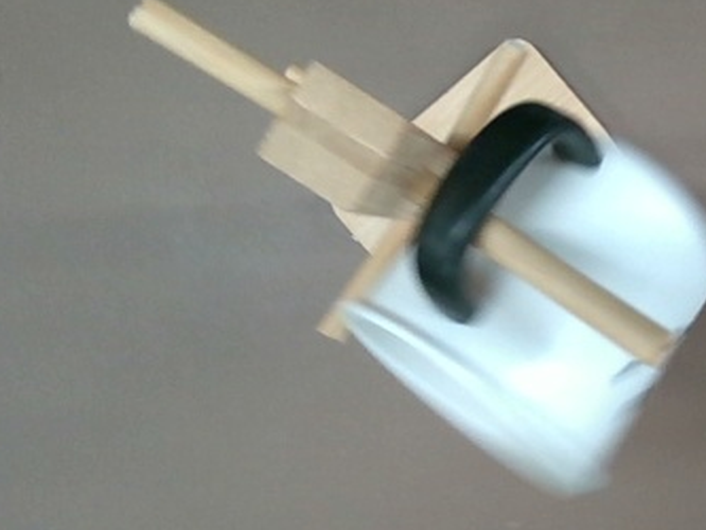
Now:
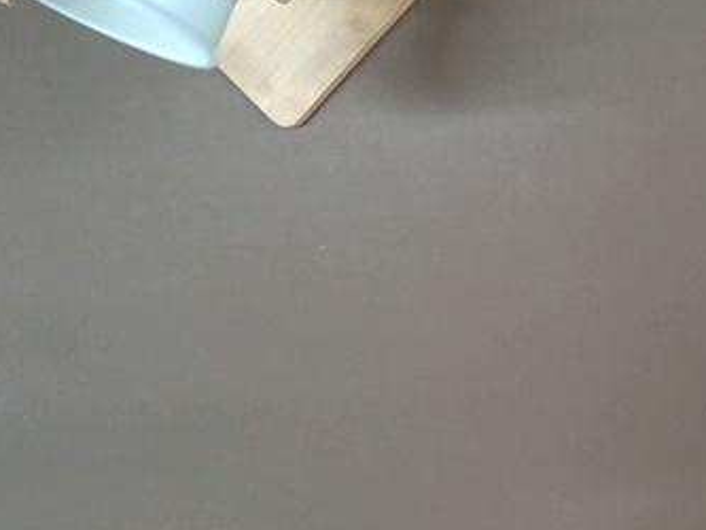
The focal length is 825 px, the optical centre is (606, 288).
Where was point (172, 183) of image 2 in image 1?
[340, 438]
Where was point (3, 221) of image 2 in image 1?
[118, 468]
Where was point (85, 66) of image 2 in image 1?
[252, 295]
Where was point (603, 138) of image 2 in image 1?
out of view
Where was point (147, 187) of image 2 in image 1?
[308, 441]
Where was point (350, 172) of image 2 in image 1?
hidden
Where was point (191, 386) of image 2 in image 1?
out of view
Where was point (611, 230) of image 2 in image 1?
out of view
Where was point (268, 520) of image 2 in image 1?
out of view
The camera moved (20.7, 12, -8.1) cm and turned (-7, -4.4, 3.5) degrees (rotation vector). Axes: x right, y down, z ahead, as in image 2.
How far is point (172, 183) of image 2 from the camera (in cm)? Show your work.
Match in image 1: (340, 438)
Lens distortion: small
Without the rotation = (340, 438) rotated by (7, 4.4, -3.5) degrees = (418, 347)
Disparity in x = 418 - 172 = 246 px
Pixels from centre = 418 - 606 = -188 px
Depth = (focal length × move right - pixels from centre × move ahead) / disparity = (825 × 20.7 - (-188) × (-8.1)) / 246 = (17077.5 - 1522.8) / 246 = 15554.7 / 246 = 63.2 cm
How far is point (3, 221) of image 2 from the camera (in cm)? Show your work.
Match in image 1: (118, 468)
Lens distortion: too large to triangulate
Depth by eye ≈ 63.9 cm
